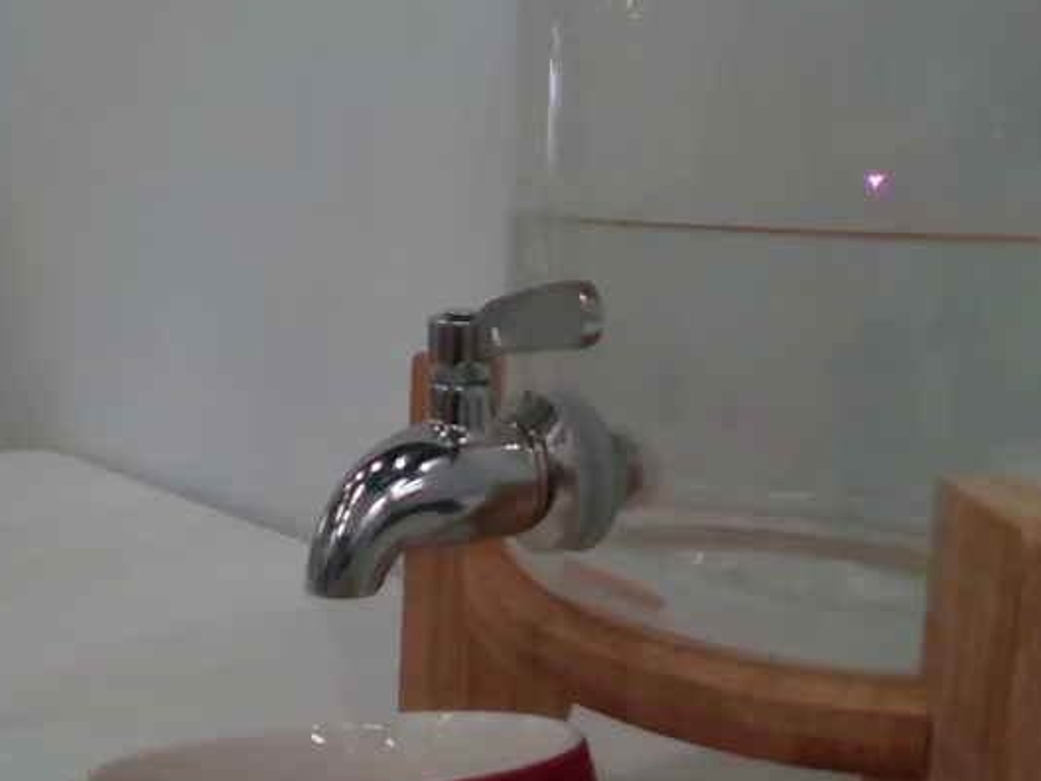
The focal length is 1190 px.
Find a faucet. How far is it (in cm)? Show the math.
Location: (541, 470)
Edges: (429, 322), (476, 540)
Size in pixels = √((476 − 429)² + (540 − 322)²) = 223 px
Physical size ≈ 4.3 cm
Depth = focal length × physical size / size in pixels = 1190 × 4.3 / 223 = 22.9 cm
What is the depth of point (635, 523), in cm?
24.5
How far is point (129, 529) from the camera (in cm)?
60.6
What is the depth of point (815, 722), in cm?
21.0
